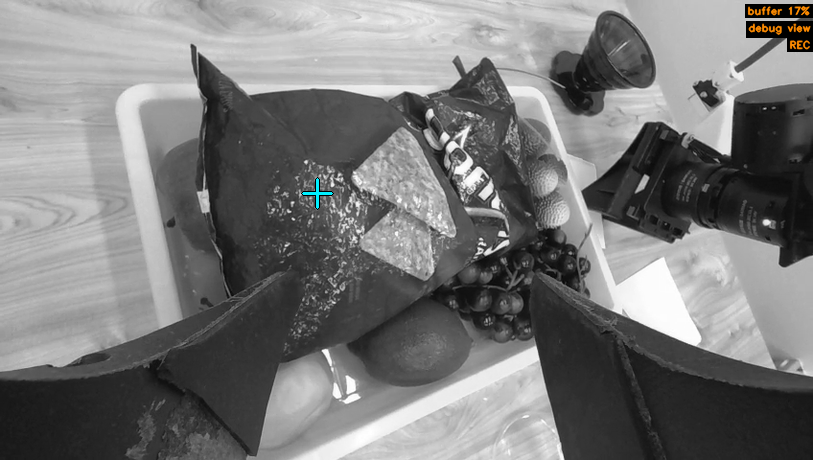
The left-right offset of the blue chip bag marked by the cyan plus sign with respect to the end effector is 2 in to the left.
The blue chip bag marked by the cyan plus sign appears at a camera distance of 8 in.
